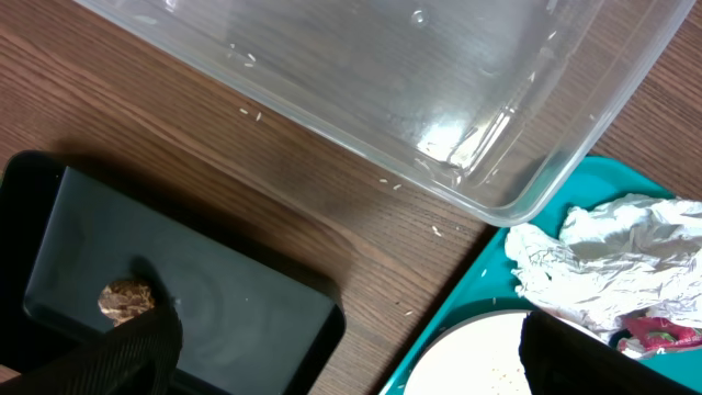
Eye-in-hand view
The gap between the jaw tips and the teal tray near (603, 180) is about 0.259 m.
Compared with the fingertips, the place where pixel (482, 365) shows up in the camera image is lower.
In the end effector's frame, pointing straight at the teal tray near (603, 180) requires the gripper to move down.
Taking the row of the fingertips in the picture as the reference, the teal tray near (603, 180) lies above it.
